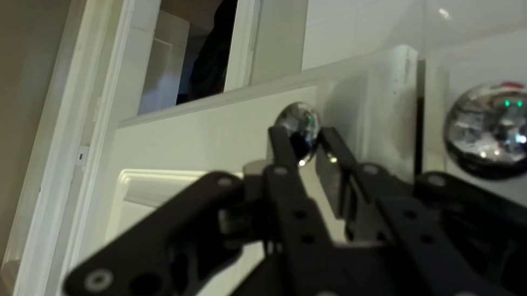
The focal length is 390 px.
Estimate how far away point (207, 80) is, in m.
2.38
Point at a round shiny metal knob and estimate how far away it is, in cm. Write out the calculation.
Location: (503, 123)
Edges: (500, 83), (500, 178)
Size in pixels = 178 - 83 = 95 px
Physical size ~ 3.0 cm
Distance = focal length * physical size / size in pixels = 390 * 3.0 / 95 = 12.3 cm
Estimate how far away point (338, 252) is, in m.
0.09
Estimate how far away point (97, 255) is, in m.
0.09
